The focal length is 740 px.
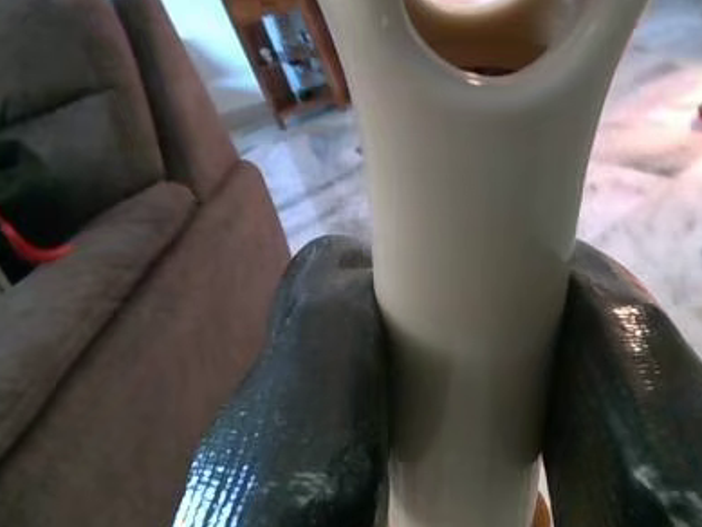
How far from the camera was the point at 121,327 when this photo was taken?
1009mm

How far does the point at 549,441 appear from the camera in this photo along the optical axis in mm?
83

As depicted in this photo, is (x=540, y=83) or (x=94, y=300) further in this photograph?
(x=94, y=300)

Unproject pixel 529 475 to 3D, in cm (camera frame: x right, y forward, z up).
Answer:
(2.3, 9.3, -2.7)

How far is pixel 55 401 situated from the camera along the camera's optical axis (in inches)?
36.10

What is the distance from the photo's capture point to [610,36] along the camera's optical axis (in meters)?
0.061

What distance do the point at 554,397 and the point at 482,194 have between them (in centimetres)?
2.9

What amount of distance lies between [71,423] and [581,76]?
0.961 metres

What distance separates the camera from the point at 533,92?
0.193 ft

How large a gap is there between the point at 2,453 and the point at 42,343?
0.129 meters

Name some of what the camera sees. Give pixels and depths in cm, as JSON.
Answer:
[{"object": "sofa", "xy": [22, 340], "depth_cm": 91.6}, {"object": "white broom handle", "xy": [479, 141], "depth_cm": 6.1}]

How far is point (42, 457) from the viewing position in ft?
2.967

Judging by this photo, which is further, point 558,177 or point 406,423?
point 406,423

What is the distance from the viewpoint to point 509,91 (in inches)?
2.30

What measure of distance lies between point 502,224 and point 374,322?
0.74 inches

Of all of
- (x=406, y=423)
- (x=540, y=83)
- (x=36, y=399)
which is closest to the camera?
(x=540, y=83)

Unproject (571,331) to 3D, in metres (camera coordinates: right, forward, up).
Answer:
(0.023, 0.076, -0.007)

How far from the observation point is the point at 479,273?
2.72 inches
